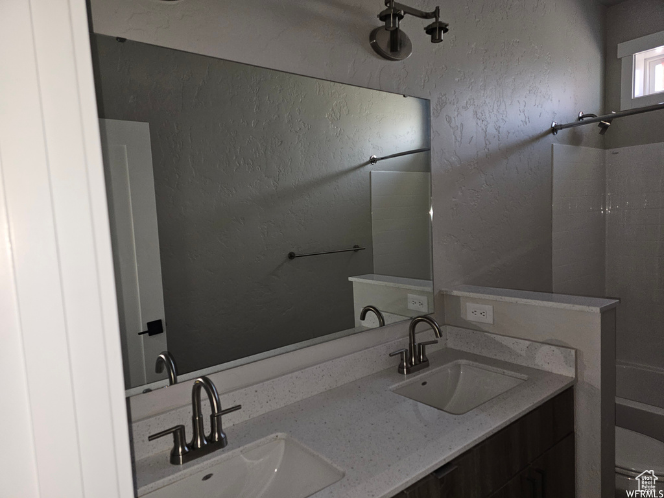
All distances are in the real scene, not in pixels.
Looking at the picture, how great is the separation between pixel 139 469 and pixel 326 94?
127 cm

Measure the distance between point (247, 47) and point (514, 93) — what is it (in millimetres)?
1594

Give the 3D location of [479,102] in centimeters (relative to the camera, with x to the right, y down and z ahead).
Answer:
(72, -72, 212)

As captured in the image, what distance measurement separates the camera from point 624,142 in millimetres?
3135

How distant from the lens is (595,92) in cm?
303

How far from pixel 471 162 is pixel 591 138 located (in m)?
1.53

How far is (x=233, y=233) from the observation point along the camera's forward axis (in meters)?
1.33

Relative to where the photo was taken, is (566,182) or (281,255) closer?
(281,255)

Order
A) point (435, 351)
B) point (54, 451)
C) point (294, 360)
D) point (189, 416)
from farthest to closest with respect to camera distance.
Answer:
point (435, 351)
point (294, 360)
point (189, 416)
point (54, 451)

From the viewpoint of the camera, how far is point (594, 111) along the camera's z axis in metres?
3.03

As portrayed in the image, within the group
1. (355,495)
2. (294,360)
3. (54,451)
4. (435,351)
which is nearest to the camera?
(54,451)

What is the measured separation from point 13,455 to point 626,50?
12.7ft

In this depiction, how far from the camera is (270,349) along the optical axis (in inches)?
56.1

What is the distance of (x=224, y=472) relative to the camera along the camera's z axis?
115 cm

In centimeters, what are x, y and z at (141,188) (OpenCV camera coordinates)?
(-51, -16, 117)

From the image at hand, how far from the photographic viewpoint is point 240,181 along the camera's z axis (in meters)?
1.34

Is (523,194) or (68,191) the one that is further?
(523,194)

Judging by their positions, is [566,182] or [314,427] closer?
[314,427]

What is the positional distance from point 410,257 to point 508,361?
0.58 meters

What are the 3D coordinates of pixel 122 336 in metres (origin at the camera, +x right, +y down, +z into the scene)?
(-0.55, 0.23, 1.15)

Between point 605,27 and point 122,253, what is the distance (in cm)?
358

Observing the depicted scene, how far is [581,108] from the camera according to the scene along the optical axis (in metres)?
2.90

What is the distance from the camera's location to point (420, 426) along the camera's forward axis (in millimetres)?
1265
